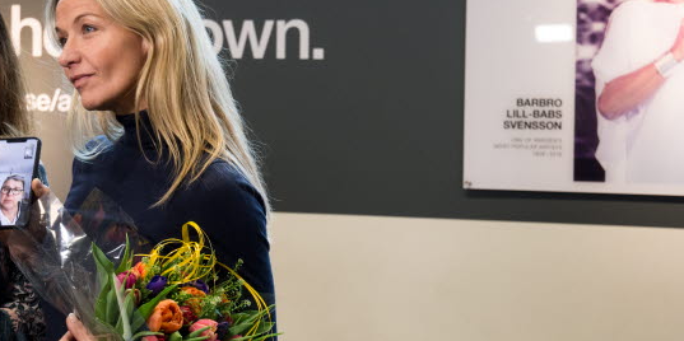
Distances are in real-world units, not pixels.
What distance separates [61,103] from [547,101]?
1.87 metres

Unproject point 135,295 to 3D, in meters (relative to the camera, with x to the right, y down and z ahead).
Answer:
(-0.30, 0.18, 1.34)

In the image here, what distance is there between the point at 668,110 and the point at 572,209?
1.51 feet

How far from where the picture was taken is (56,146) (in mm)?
3658

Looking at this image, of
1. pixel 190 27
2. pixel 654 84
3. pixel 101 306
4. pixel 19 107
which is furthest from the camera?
pixel 654 84

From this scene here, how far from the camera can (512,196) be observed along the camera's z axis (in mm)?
3296

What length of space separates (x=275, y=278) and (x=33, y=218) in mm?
2021

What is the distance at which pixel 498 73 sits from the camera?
10.7 ft

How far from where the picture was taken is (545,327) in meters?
3.31

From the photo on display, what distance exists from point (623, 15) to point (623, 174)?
1.76 feet

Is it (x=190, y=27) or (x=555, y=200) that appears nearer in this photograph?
(x=190, y=27)

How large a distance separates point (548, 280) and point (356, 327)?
0.71 metres

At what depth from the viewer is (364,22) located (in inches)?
132

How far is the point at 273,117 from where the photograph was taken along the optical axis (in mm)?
3469

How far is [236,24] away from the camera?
347 centimetres

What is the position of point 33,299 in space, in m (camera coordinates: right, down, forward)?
(-0.62, 0.26, 1.87)

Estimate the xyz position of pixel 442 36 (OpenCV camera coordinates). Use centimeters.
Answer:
(36, -48, 330)

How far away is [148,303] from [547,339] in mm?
2265

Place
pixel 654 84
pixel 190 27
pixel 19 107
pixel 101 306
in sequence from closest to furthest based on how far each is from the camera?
pixel 101 306 < pixel 190 27 < pixel 19 107 < pixel 654 84

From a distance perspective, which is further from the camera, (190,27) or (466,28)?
(466,28)

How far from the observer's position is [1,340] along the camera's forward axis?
175 centimetres

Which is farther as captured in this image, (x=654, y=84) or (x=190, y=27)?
(x=654, y=84)

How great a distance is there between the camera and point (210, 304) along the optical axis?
4.46 feet
